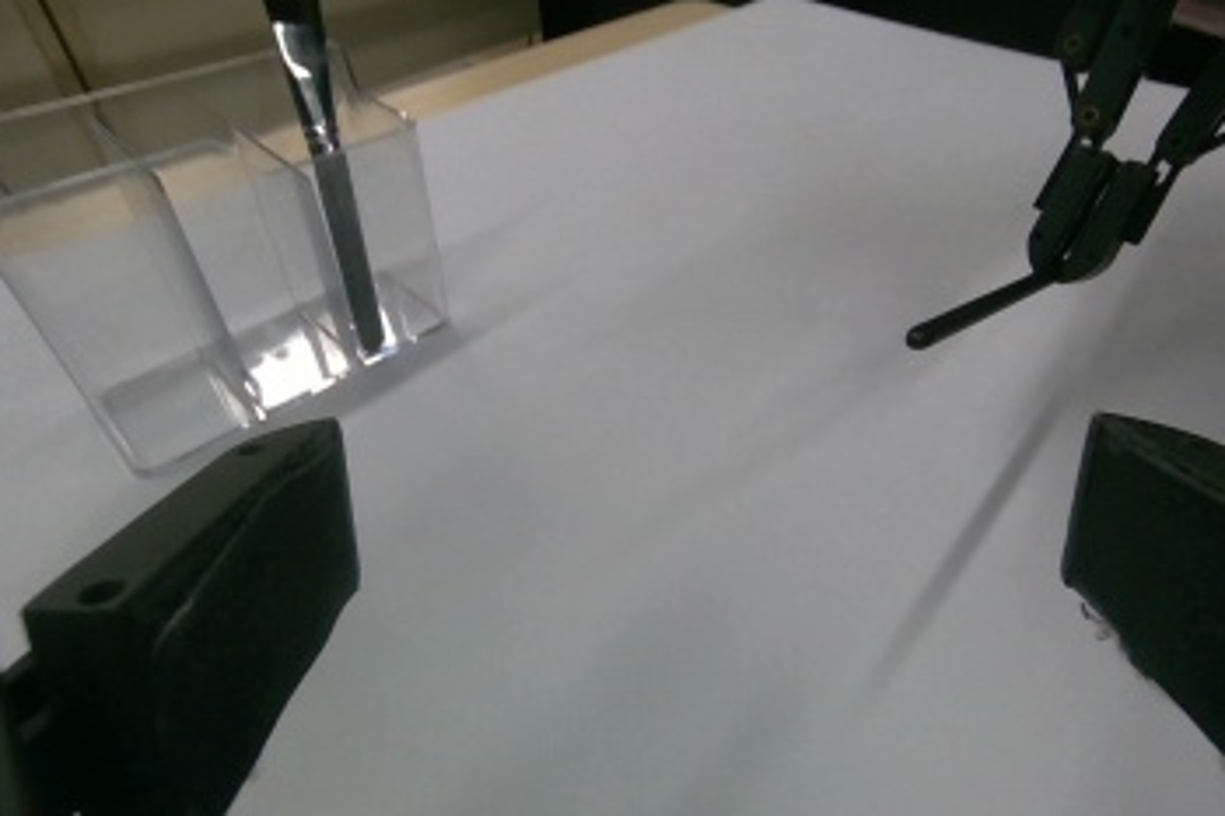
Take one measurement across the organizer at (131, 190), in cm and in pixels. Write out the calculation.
Actual size ≈ 12.5 cm
Edges: (28, 312), (407, 122)
Size in the image = √((407 − 28)² + (312 − 122)²) = 424 px
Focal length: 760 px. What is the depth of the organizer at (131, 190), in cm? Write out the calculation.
Depth = focal length × actual size / size in the image = 760 × 12.5 / 424 = 22.4 cm
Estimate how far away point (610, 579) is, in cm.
22.5
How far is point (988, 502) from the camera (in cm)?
24.6
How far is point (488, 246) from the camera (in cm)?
36.1
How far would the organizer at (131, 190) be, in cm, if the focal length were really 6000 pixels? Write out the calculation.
Depth = focal length × actual size / size in the image = 6000 × 12.5 / 424 = 176.9 cm
